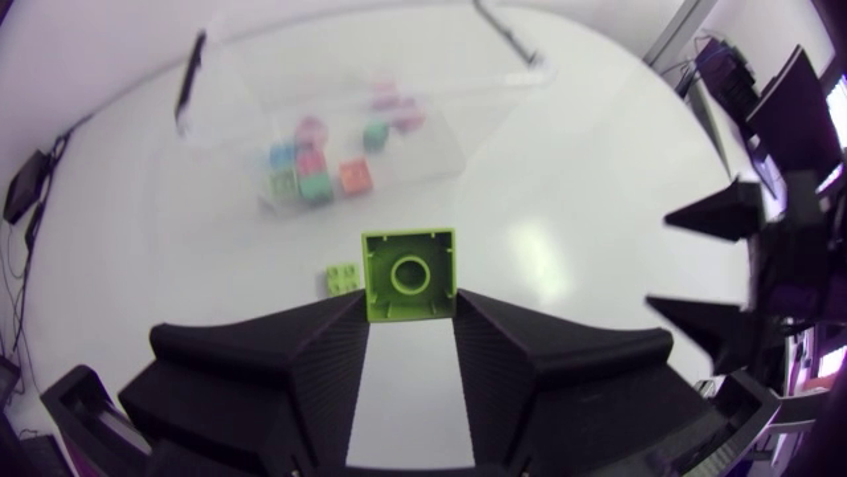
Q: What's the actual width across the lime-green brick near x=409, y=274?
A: I'd put it at 32 millimetres.
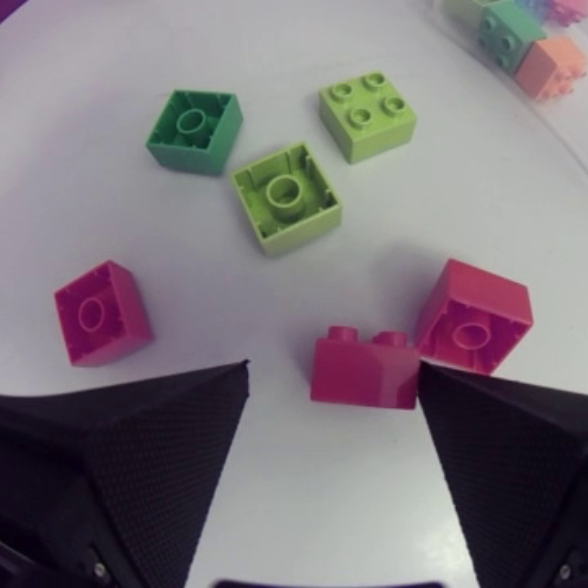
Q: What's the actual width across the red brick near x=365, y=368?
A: I'd put it at 20 millimetres.
